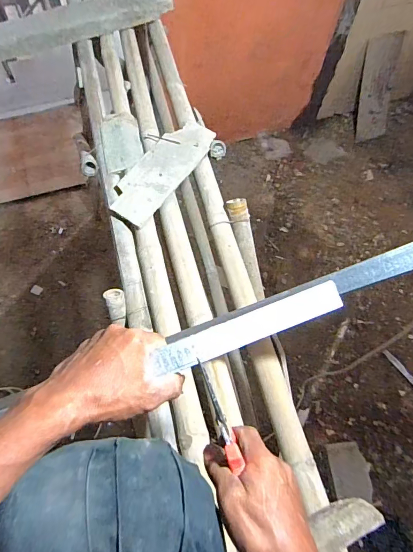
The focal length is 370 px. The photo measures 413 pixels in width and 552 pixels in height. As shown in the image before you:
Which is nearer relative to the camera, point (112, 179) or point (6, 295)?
point (112, 179)

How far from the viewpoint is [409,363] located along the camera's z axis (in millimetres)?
2454

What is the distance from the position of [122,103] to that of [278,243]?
6.520 feet

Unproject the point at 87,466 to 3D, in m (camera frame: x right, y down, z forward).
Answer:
(-0.096, 0.152, 0.296)

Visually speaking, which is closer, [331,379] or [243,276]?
[243,276]

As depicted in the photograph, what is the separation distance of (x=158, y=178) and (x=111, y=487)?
2.569 feet

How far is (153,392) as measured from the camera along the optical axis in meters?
0.332

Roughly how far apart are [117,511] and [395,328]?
2651 mm

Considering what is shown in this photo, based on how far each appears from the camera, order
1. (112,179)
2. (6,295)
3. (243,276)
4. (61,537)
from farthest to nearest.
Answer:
(6,295) → (112,179) → (243,276) → (61,537)

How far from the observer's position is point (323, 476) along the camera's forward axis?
7.310ft

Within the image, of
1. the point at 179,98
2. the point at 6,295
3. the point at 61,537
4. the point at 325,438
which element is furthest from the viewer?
the point at 6,295

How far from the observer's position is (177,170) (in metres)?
0.965

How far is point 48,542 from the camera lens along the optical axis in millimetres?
260

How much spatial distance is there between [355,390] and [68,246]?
7.289 ft

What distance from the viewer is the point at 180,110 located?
1114 mm

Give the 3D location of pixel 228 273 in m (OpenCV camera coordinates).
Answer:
(0.051, -0.006, 0.856)

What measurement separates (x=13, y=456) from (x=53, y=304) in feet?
7.967

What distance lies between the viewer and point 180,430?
71.3 centimetres

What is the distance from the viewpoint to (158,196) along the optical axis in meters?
0.932

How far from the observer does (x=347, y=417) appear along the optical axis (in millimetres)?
2326

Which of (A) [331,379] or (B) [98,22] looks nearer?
(B) [98,22]

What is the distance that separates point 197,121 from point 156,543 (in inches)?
40.40

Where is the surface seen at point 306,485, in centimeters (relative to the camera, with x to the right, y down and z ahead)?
(17.9, 37.2, 66.6)
